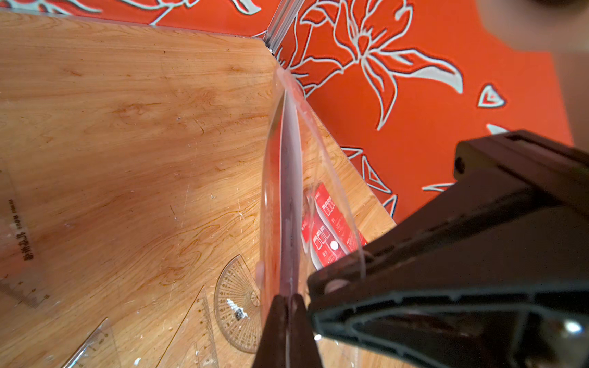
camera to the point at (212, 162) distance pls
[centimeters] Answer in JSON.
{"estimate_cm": 31.9}

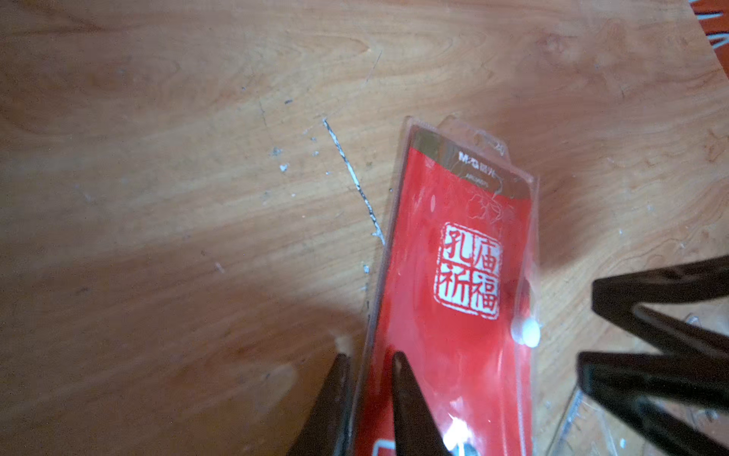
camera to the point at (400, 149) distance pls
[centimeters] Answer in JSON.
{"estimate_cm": 12.9}

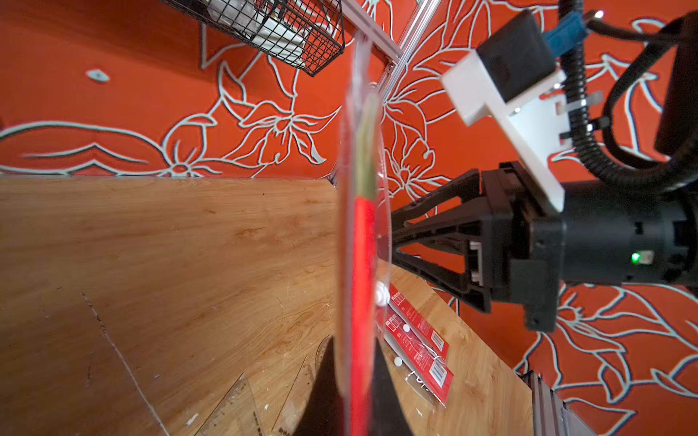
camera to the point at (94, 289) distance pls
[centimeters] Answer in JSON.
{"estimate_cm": 26.2}

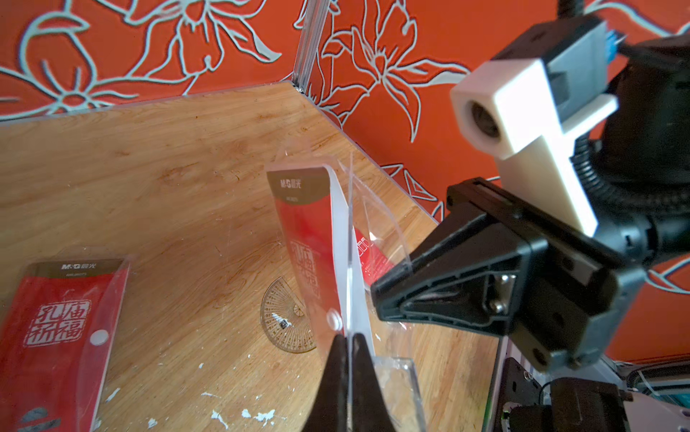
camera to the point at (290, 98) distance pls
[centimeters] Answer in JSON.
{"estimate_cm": 59.9}

